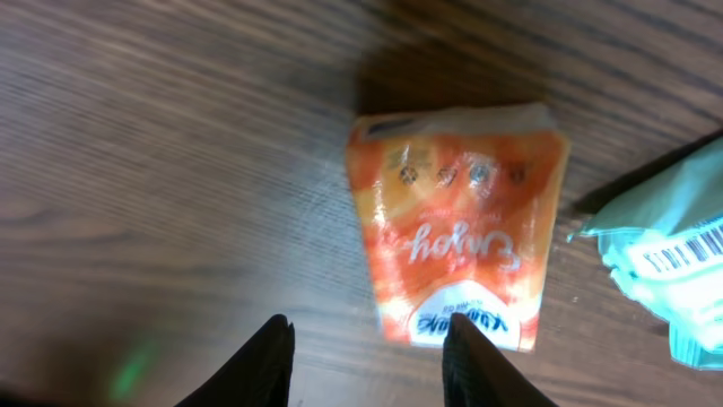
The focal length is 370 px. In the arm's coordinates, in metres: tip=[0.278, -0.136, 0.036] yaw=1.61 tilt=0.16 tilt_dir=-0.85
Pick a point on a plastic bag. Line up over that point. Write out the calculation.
Plastic bag: at (458, 169)
Spot straight below the gripper: (368, 281)
Error right in the picture: about 0.021 m
Error up in the picture: about 0.040 m
Picture right, in the arm's axes = (cos(yaw), sin(yaw)) = (cos(1.61), sin(1.61)) = (-0.039, 0.999)
Picture up, in the arm's axes = (-sin(yaw), cos(yaw)) = (-0.999, -0.039)
Move = error right * picture right + error up * picture up = 0.021 * (-0.039, 0.999) + 0.040 * (-0.999, -0.039) = (-0.041, 0.019) m
Goal = tip + move = (0.278, -0.136) + (-0.041, 0.019) = (0.237, -0.117) m
Length of the move = sqrt((-0.041)^2 + 0.019^2) = 0.045 m
Lined up already (within 0.02 m)? 0.045 >= 0.02, so no
